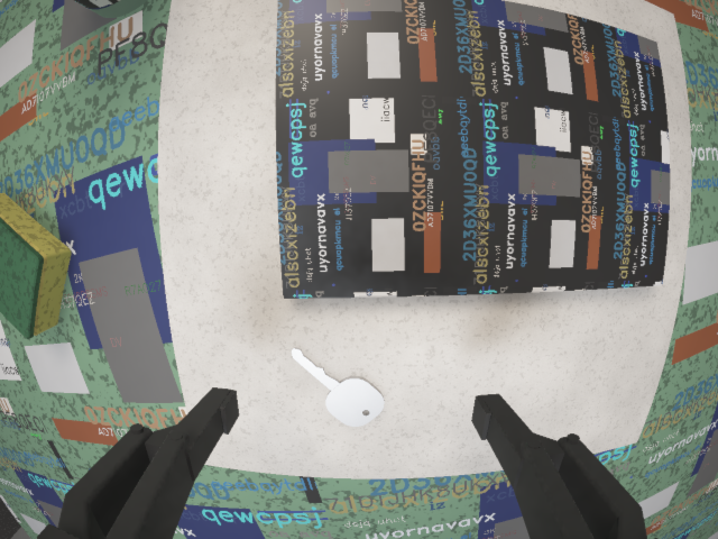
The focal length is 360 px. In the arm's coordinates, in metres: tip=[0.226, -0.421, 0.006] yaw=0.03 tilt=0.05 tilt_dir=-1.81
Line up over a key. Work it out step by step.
Key: pixel (346, 394)
Going straight down, the gripper lands at: (357, 360)
Error right in the image ≈ -0.006 m
Error up in the image ≈ -0.019 m
Image right, in the arm's axes = (cos(yaw), sin(yaw)) = (cos(0.03), sin(0.03)) = (1.000, 0.030)
Image up, in the arm's axes = (-sin(yaw), cos(yaw)) = (-0.030, 1.000)
Move = error right · image right + error up · image up = -0.006 · (1.000, 0.030) + (-0.019) · (-0.030, 1.000) = (-0.005, -0.019) m
New position = tip + move = (0.226, -0.421) + (-0.005, -0.019) = (0.221, -0.440) m
Distance to move = √((-0.005)² + (-0.019)²) = 0.01965 m
Already lined up (within 0.02 m)? 0.01965 < 0.02, so yes
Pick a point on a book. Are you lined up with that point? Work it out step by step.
Book: pixel (466, 151)
Going straight down, the gripper lands at: (357, 360)
Error right in the image ≈ 0.044 m
Error up in the image ≈ 0.103 m
Image right, in the arm's axes = (cos(yaw), sin(yaw)) = (cos(0.03), sin(0.03)) = (1.000, 0.030)
Image up, in the arm's axes = (-sin(yaw), cos(yaw)) = (-0.030, 1.000)
Move = error right · image right + error up · image up = 0.044 · (1.000, 0.030) + 0.103 · (-0.030, 1.000) = (0.041, 0.104) m
New position = tip + move = (0.226, -0.421) + (0.041, 0.104) = (0.267, -0.317) m
Distance to move = √(0.041² + 0.104²) = 0.112 m
Lined up (within 0.02 m)? 0.112 ≥ 0.02, so no
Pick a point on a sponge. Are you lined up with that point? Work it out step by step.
Sponge: pixel (29, 271)
Going straight down, the gripper lands at: (357, 360)
Error right in the image ≈ -0.183 m
Error up in the image ≈ 0.048 m
Image right, in the arm's axes = (cos(yaw), sin(yaw)) = (cos(0.03), sin(0.03)) = (1.000, 0.030)
Image up, in the arm's axes = (-sin(yaw), cos(yaw)) = (-0.030, 1.000)
Move = error right · image right + error up · image up = -0.183 · (1.000, 0.030) + 0.048 · (-0.030, 1.000) = (-0.184, 0.043) m
New position = tip + move = (0.226, -0.421) + (-0.184, 0.043) = (0.042, -0.378) m
Distance to move = √((-0.184)² + 0.043²) = 0.189 m
Lined up (within 0.02 m)? 0.189 ≥ 0.02, so no
